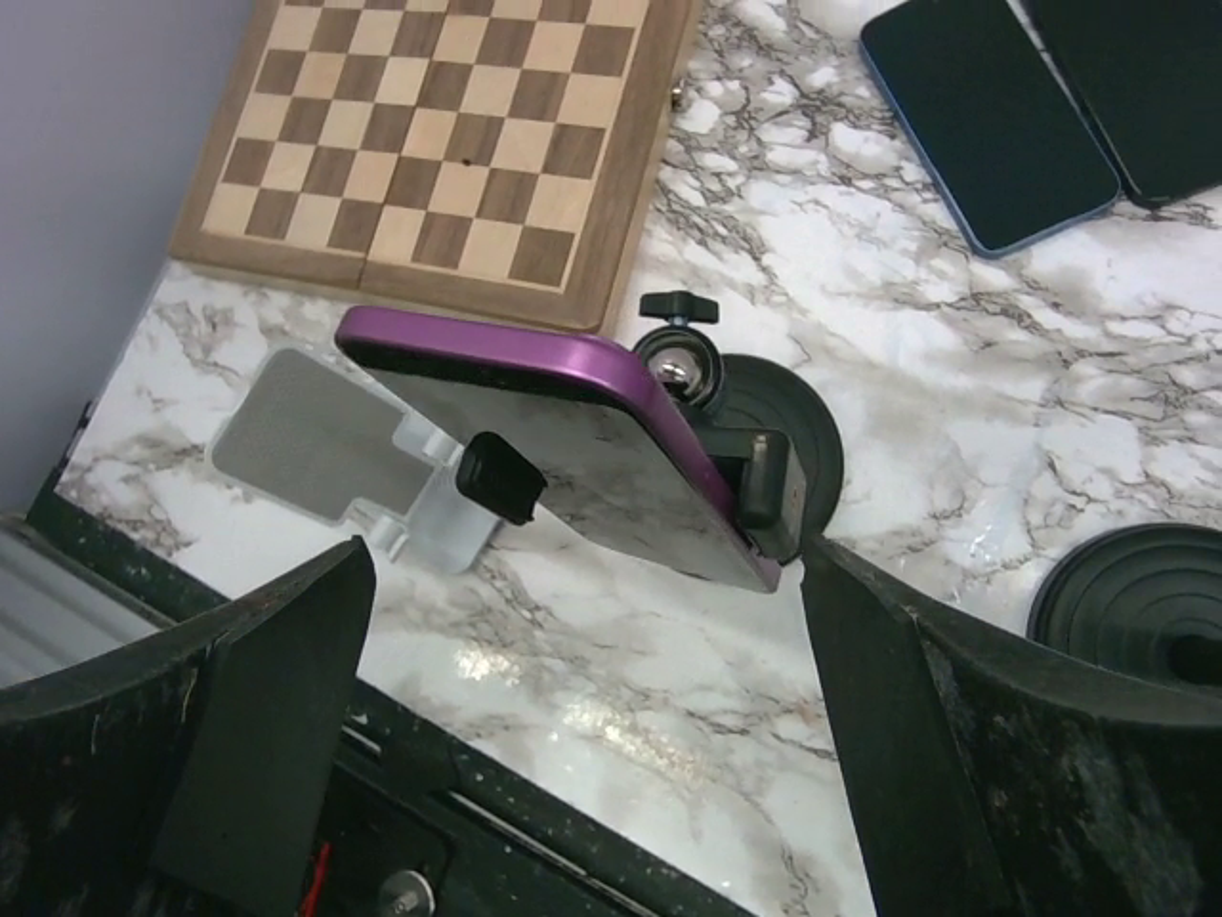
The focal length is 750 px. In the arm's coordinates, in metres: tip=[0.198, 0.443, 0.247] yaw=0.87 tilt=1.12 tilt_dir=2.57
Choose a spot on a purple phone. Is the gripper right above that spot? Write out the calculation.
Purple phone: pixel (575, 449)
Going straight down, the gripper lands at: (726, 609)
Offset right in the picture: about -0.006 m
Offset up in the picture: about 0.027 m
Picture right, in the arm's axes = (cos(yaw), sin(yaw)) = (cos(0.87), sin(0.87)) = (0.645, 0.764)
Picture up, in the arm's axes = (-sin(yaw), cos(yaw)) = (-0.764, 0.645)
Move = offset right * picture right + offset up * picture up = -0.006 * (0.645, 0.764) + 0.027 * (-0.764, 0.645) = (-0.024, 0.013) m
New position = tip + move = (0.198, 0.443) + (-0.024, 0.013) = (0.174, 0.456) m
Length of the move = sqrt((-0.024)^2 + 0.013^2) = 0.027 m
Lined up (within 0.02 m)? 0.027 >= 0.02, so no
